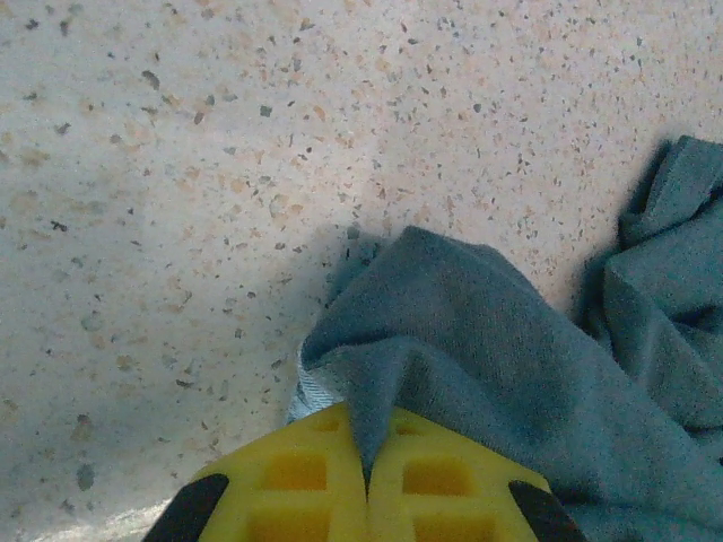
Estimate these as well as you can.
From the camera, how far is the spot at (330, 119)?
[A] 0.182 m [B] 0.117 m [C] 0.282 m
[B]
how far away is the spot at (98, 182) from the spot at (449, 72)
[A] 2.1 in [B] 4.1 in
[B]
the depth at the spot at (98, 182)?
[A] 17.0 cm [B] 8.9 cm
[B]
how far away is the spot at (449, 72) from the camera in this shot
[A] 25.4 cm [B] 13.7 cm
[B]
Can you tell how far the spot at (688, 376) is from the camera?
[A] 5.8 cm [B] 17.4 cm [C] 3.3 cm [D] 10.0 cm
[B]
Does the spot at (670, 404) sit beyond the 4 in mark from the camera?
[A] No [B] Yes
[B]
